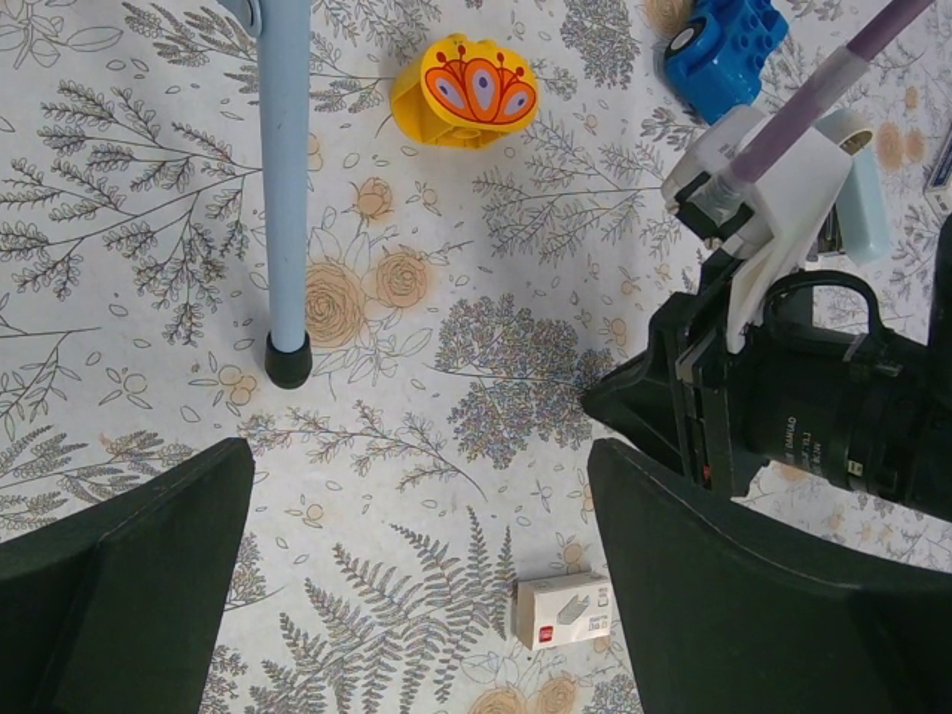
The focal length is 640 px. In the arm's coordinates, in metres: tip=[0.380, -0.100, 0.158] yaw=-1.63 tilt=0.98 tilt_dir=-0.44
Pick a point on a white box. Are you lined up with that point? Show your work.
White box: at (563, 603)
Where the gripper would land if it went straight down: (263, 409)
Offset right in the image ≈ 0.156 m
Offset up in the image ≈ -0.106 m
Image right, in the arm's axes = (cos(yaw), sin(yaw)) = (cos(-1.63), sin(-1.63)) = (-0.059, -0.998)
Image up, in the arm's axes = (-sin(yaw), cos(yaw)) = (0.998, -0.059)
Move = offset right · image right + offset up · image up = 0.156 · (-0.059, -0.998) + (-0.106) · (0.998, -0.059) = (-0.115, -0.149) m
New position = tip + move = (0.380, -0.100) + (-0.115, -0.149) = (0.265, -0.249) m
Distance to move = √((-0.115)² + (-0.149)²) = 0.188 m
Lined up (within 0.02 m)? 0.188 ≥ 0.02, so no
